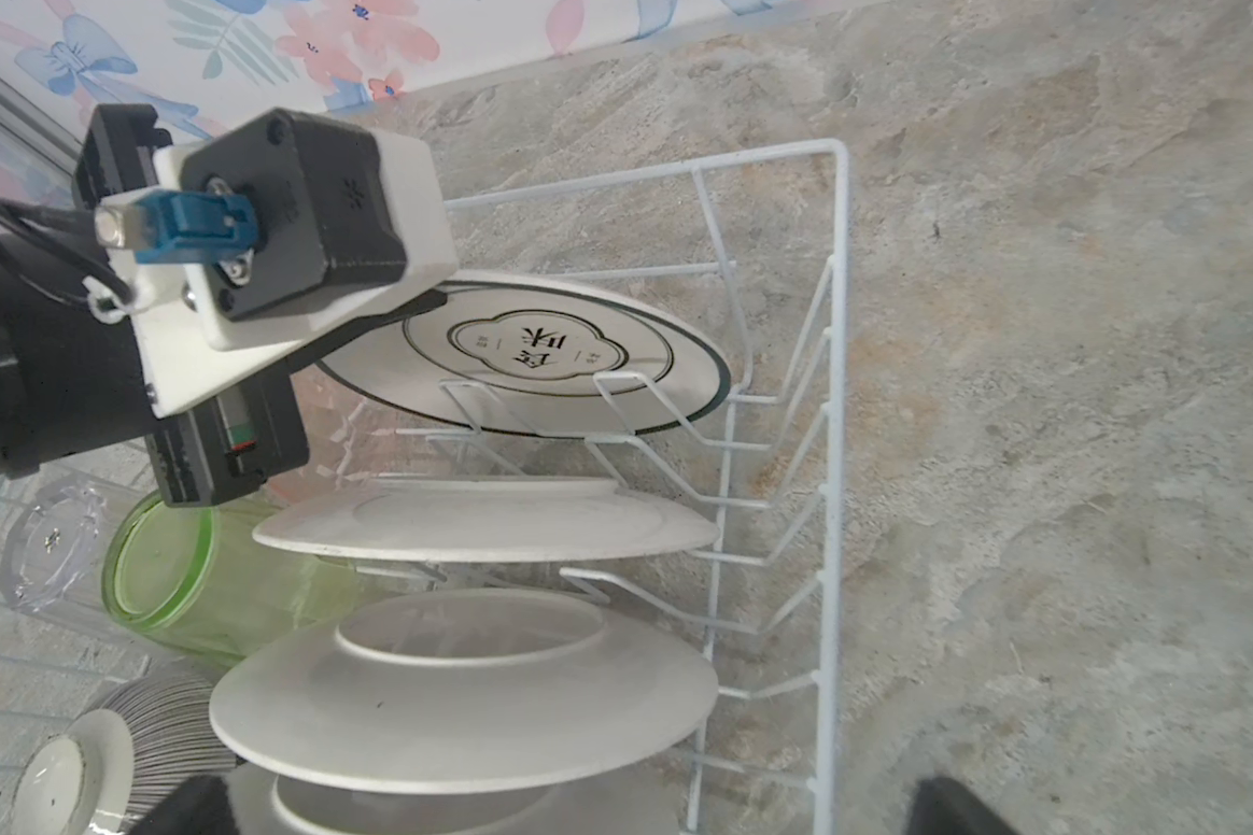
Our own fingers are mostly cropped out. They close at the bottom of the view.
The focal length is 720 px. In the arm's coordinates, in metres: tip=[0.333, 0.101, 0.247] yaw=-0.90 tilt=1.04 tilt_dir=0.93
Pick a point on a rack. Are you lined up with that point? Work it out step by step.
Rack: pixel (757, 460)
Where the gripper would land if lowered vertically: (800, 829)
Error right in the picture ≈ 0.003 m
Error up in the picture ≈ 0.146 m
Picture right, in the arm's axes = (cos(yaw), sin(yaw)) = (cos(-0.90), sin(-0.90)) = (0.622, -0.783)
Picture up, in the arm's axes = (-sin(yaw), cos(yaw)) = (0.783, 0.622)
Move = error right × picture right + error up × picture up = 0.003 × (0.622, -0.783) + 0.146 × (0.783, 0.622) = (0.116, 0.088) m
New position = tip + move = (0.333, 0.101) + (0.116, 0.088) = (0.449, 0.189) m
Distance to move = √(0.116² + 0.088²) = 0.146 m
Lined up (within 0.02 m)? 0.146 ≥ 0.02, so no
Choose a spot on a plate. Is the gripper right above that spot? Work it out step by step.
Plate: pixel (491, 688)
Where the gripper would land if lowered vertically: (800, 829)
Error right in the picture ≈ -0.067 m
Error up in the picture ≈ 0.035 m
Picture right, in the arm's axes = (cos(yaw), sin(yaw)) = (cos(-0.90), sin(-0.90)) = (0.622, -0.783)
Picture up, in the arm's axes = (-sin(yaw), cos(yaw)) = (0.783, 0.622)
Move = error right × picture right + error up × picture up = -0.067 × (0.622, -0.783) + 0.035 × (0.783, 0.622) = (-0.014, 0.074) m
New position = tip + move = (0.333, 0.101) + (-0.014, 0.074) = (0.319, 0.175) m
Distance to move = √((-0.014)² + 0.074²) = 0.075 m
Lined up (within 0.02 m)? 0.075 ≥ 0.02, so no
